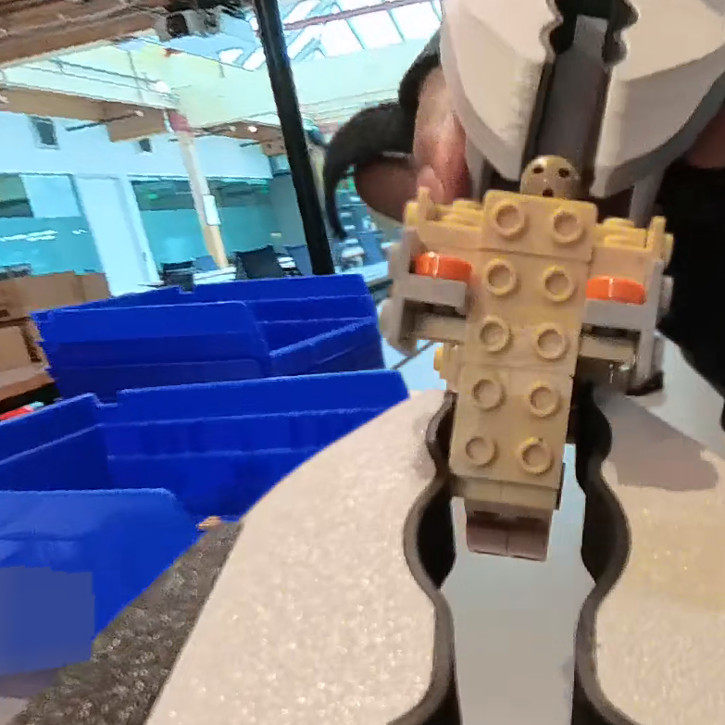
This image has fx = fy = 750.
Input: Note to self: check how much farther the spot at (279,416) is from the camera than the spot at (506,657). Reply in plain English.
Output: I'd say 231 millimeters.
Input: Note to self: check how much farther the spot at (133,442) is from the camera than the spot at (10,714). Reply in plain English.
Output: I'd say 246 millimeters.
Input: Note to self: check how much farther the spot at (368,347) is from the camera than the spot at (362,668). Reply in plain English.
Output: I'd say 808 millimeters.
